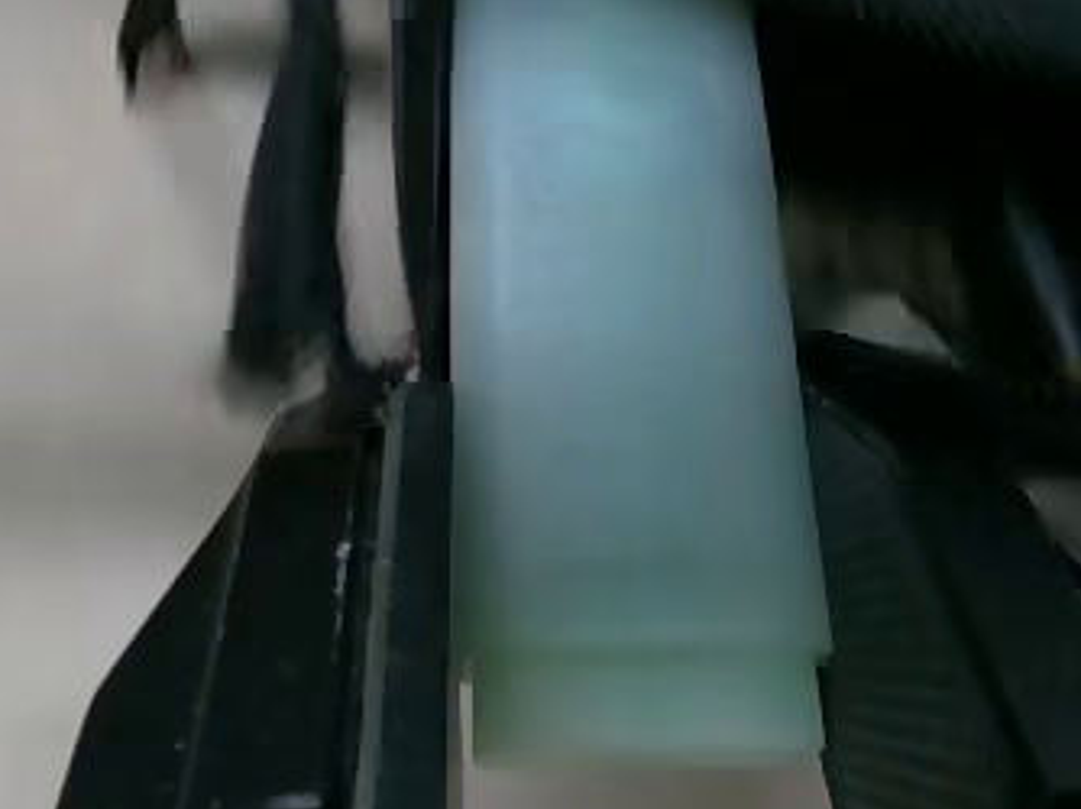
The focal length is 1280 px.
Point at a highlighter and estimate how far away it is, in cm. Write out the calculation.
Location: (623, 412)
Edge pixels: (453, 347), (790, 342)
Apparent span = √((790 − 453)² + (347 − 342)²) = 337 px
True span ≈ 2.2 cm
Depth = focal length × true span ÷ apparent span = 1280 × 2.2 ÷ 337 = 8.4 cm
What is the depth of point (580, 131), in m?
0.087
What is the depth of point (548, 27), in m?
0.089
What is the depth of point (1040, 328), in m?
0.095
